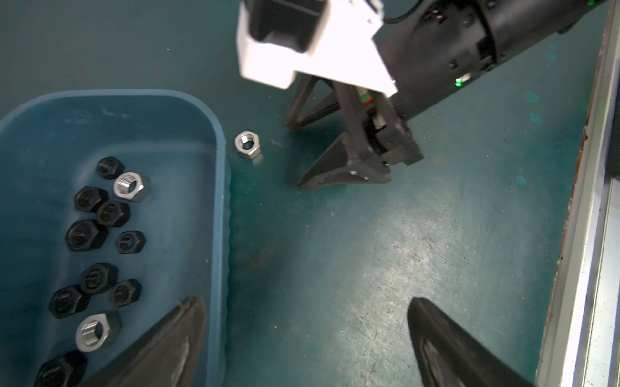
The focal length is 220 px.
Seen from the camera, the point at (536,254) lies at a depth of 217 millimeters.
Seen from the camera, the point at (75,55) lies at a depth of 235 millimeters.
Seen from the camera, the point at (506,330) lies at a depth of 196 millimeters.
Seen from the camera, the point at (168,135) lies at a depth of 206 millimeters.
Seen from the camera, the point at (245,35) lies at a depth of 88 millimeters.
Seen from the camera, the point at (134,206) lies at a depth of 200 millimeters.
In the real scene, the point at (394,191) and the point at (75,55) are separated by 370 millimeters, point to point.
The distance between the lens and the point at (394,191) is 223 millimeters.
